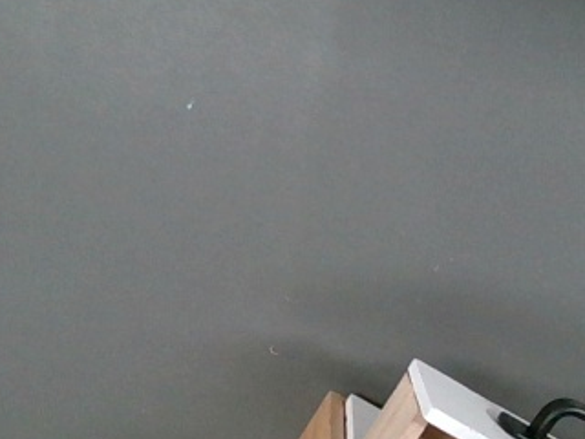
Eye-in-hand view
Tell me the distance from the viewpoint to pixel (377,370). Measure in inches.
Depth: 22.5 in.
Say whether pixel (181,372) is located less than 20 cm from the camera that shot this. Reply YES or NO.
NO
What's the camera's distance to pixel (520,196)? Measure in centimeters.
About 54.5 cm.
